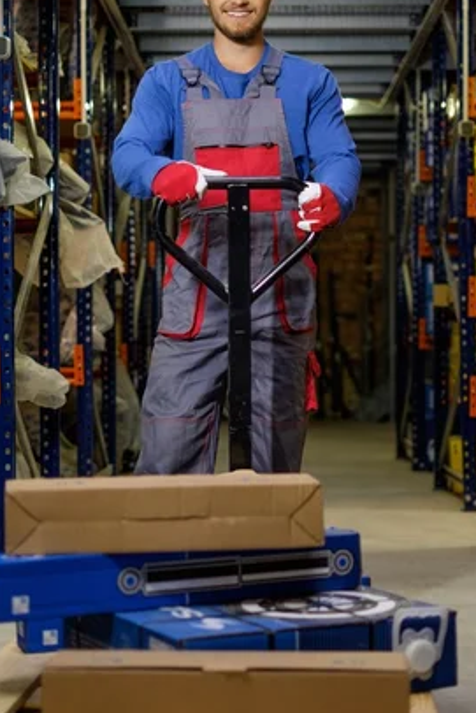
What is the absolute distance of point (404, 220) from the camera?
44.0ft

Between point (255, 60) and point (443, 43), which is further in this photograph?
point (443, 43)

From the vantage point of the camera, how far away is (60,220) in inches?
302

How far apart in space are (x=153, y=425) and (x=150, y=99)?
952 millimetres

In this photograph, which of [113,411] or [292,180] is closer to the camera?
[292,180]

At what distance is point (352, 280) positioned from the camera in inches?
848

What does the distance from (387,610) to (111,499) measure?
2.09ft

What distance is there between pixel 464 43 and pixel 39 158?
9.68ft

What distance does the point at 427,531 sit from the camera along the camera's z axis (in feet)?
25.6

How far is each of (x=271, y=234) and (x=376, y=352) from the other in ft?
56.3

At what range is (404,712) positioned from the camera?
265 centimetres

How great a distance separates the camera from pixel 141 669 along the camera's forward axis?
270cm

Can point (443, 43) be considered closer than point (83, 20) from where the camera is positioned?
No

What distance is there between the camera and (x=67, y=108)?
8409 mm

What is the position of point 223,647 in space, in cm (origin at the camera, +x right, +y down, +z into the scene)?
(-3, 58, 293)

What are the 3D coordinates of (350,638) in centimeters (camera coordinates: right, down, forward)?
(23, 59, 305)

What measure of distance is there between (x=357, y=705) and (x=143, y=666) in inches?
15.8

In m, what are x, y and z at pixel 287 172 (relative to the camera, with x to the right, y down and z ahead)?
(0.14, -0.53, 4.27)

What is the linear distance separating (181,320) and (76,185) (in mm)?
3871

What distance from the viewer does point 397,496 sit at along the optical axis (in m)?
9.76

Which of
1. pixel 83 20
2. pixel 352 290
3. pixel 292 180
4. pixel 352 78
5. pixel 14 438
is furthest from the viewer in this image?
pixel 352 290

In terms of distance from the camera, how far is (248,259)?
369 centimetres

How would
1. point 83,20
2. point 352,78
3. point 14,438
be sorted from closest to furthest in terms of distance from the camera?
1. point 14,438
2. point 83,20
3. point 352,78
